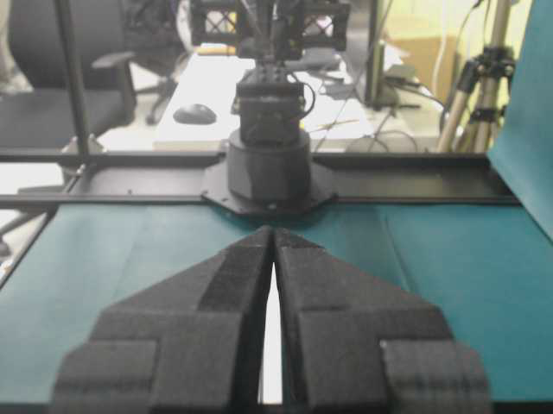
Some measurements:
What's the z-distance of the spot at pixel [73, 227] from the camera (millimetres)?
Close to 723 millimetres.

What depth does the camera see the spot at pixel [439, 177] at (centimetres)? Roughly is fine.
87 centimetres, roughly.

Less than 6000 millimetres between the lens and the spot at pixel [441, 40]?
yep

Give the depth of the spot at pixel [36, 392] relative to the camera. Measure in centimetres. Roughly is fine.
The spot at pixel [36, 392] sits about 49 centimetres away.

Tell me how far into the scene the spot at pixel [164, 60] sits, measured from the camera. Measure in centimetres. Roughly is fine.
The depth is 316 centimetres.

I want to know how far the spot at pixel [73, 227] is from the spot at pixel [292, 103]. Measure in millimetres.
Estimated: 323 millimetres.

